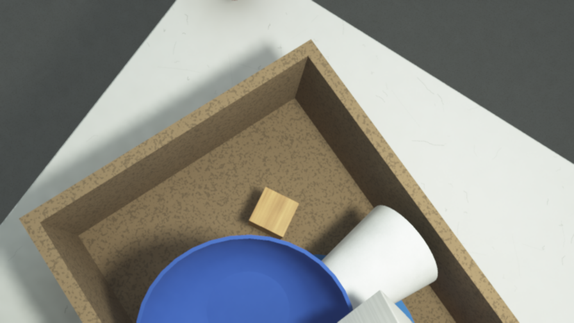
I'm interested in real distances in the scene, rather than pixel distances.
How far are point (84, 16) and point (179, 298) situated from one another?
98.8cm

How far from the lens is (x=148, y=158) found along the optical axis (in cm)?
49.2

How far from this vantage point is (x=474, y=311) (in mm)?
523

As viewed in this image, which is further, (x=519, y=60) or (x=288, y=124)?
(x=519, y=60)

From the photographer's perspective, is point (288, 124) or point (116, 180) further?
point (288, 124)

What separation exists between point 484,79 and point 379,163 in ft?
3.04

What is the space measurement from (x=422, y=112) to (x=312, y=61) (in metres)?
0.19

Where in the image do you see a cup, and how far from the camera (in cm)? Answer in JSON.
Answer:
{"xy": [382, 258], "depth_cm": 48.5}

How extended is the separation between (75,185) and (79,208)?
0.03 meters

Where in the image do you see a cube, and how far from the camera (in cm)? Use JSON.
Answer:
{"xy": [273, 213], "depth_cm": 56.0}

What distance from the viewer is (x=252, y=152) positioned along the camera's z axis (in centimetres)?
61.1

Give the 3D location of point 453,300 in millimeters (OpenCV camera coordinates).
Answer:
(167, 140, 558)

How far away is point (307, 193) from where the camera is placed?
1.990 ft

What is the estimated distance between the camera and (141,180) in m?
0.54

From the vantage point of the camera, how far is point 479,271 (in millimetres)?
486

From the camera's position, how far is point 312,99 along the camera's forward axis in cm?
57.7

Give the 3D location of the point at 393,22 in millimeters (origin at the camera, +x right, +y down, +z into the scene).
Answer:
(258, -336, 1342)

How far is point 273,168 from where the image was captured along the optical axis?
0.61m

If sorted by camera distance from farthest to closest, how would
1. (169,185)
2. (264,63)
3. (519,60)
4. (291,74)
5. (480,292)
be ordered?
(519,60)
(264,63)
(169,185)
(291,74)
(480,292)
